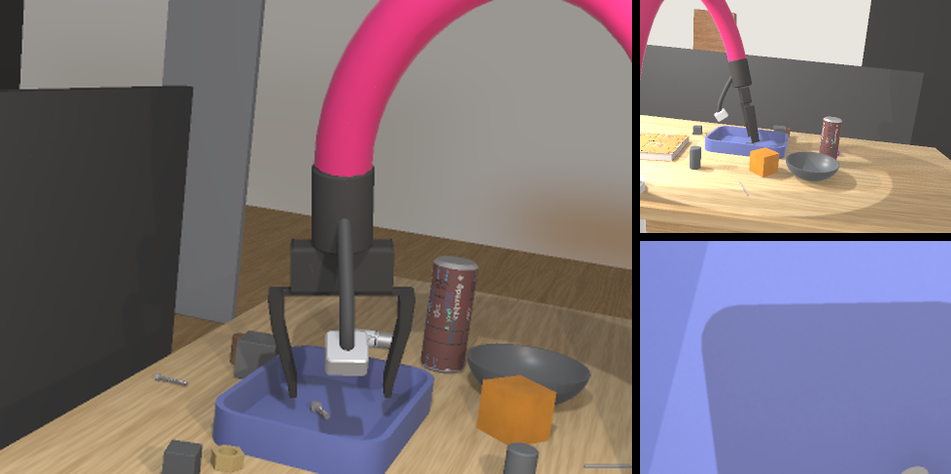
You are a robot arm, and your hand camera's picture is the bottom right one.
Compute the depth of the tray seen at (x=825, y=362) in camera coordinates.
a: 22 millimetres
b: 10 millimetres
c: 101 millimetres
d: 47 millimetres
c

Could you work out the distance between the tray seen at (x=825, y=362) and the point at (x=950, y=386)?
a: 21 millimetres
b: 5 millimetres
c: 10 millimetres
a

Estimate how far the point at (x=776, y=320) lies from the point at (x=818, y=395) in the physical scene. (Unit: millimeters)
15 millimetres.

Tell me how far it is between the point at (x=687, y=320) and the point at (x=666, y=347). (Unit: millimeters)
7 millimetres.

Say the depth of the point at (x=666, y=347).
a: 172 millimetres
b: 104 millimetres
b

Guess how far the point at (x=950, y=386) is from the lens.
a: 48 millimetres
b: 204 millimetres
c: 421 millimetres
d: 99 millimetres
d

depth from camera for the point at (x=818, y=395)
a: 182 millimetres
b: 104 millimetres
b

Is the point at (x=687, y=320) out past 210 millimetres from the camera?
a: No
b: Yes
a

